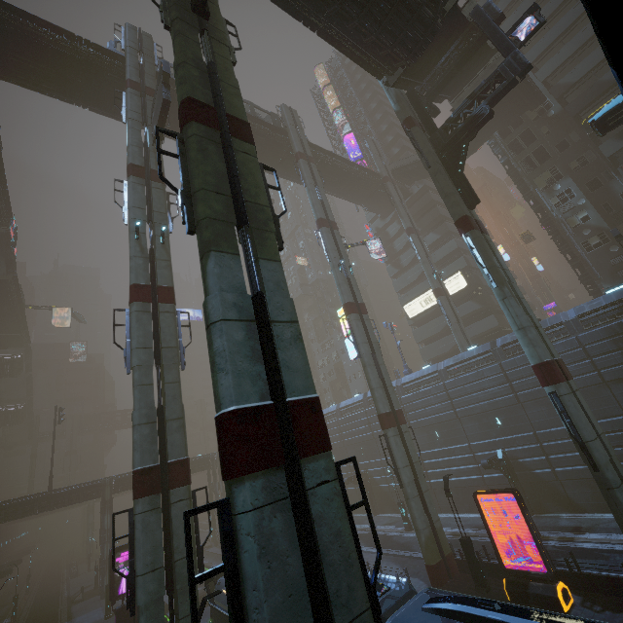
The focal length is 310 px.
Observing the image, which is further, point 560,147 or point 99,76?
point 560,147

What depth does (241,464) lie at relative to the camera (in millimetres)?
5219

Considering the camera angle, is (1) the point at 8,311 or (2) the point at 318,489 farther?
(1) the point at 8,311

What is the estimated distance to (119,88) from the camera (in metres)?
27.2

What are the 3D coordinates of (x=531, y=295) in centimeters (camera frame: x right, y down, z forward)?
(4589, -336, 6512)

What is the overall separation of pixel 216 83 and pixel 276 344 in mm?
8959

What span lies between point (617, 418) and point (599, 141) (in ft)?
93.1

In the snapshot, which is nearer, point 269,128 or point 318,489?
point 318,489

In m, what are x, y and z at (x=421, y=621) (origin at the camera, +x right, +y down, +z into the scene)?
(3.07, 8.62, 8.66)

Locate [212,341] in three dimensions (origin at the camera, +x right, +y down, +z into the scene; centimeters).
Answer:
(-197, 59, 622)

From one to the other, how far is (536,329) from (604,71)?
33.3 meters

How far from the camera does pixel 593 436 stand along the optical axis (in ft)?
44.6

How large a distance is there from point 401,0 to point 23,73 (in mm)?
29036

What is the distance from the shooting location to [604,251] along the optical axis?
31.0 metres

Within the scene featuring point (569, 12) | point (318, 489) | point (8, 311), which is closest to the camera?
point (318, 489)

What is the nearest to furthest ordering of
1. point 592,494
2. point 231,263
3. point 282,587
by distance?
point 282,587
point 231,263
point 592,494

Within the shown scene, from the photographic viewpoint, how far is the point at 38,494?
35469mm

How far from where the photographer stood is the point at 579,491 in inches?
921

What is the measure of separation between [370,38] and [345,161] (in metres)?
25.1

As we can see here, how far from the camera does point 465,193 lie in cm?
1933

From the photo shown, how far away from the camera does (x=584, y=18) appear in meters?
32.1

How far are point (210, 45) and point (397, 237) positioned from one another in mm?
45749

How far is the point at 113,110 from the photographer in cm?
2859
